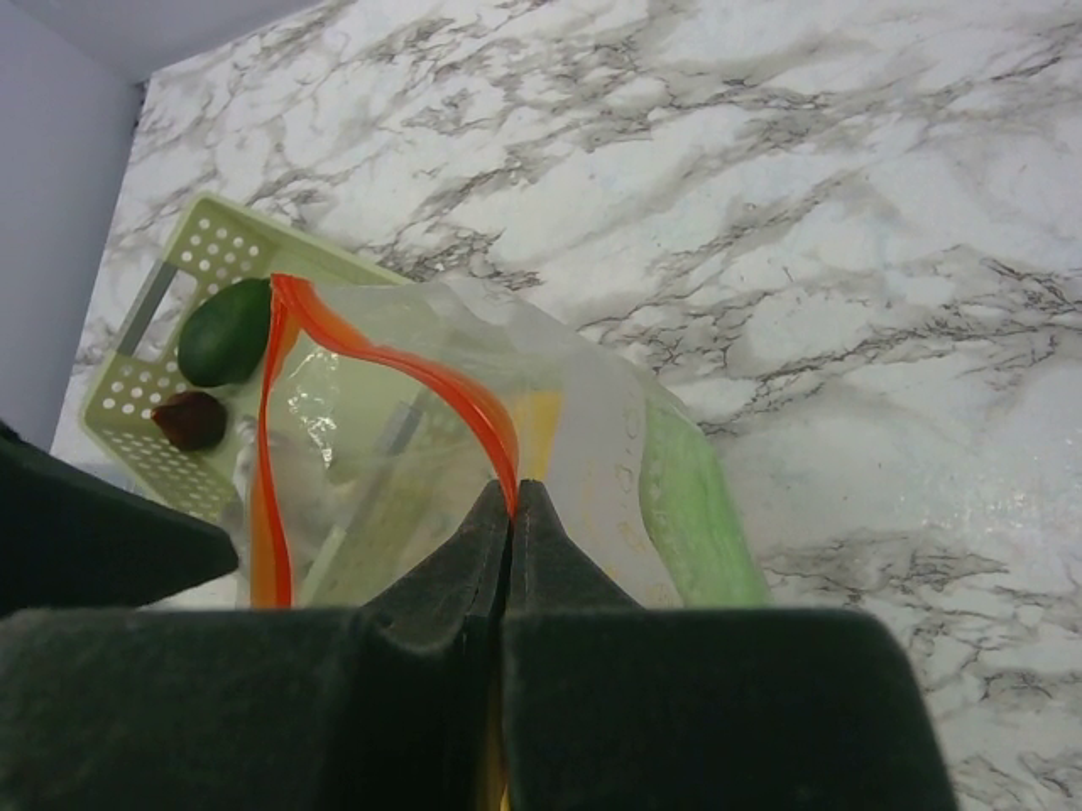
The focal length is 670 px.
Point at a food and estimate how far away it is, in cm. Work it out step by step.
Pixel: (224, 337)
Endpoints: (224, 289), (224, 384)
Size in pixels = 384 - 289 = 95 px
Actual size: about 7.6 cm
Depth = focal length * actual size / size in pixels = 670 * 7.6 / 95 = 53.6 cm
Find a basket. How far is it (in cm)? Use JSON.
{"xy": [224, 244], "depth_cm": 54.1}
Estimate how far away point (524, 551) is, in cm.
10.1
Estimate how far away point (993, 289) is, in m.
0.333
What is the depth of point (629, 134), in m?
0.454
